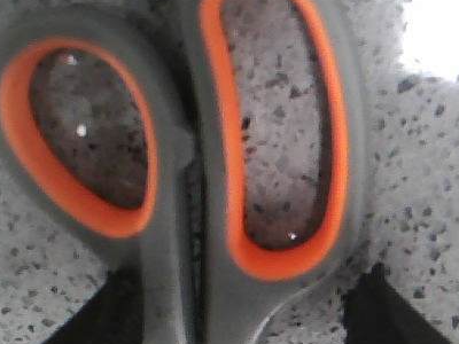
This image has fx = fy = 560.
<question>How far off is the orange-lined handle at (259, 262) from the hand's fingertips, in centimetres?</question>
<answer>1.1 centimetres.</answer>
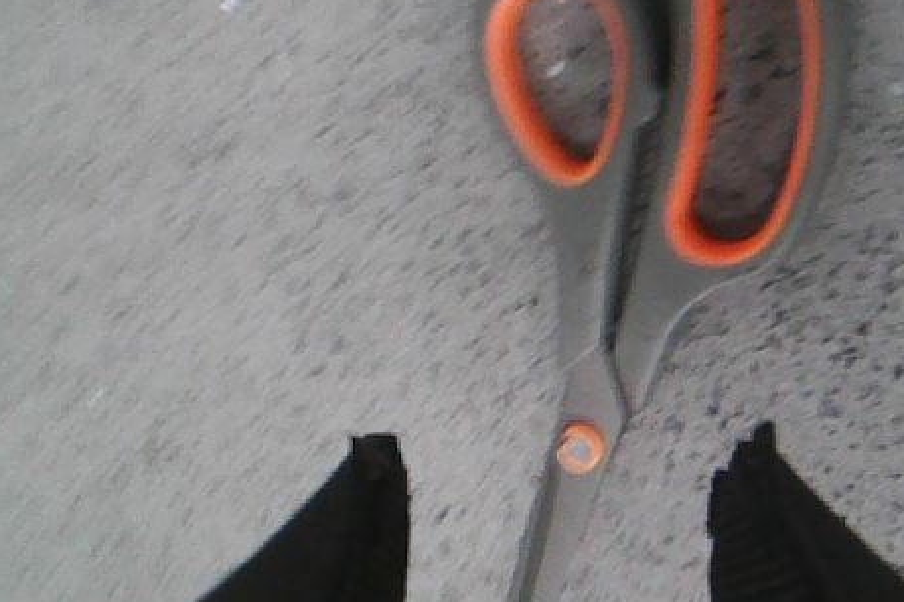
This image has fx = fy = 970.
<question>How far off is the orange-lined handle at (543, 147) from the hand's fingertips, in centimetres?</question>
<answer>10.7 centimetres.</answer>
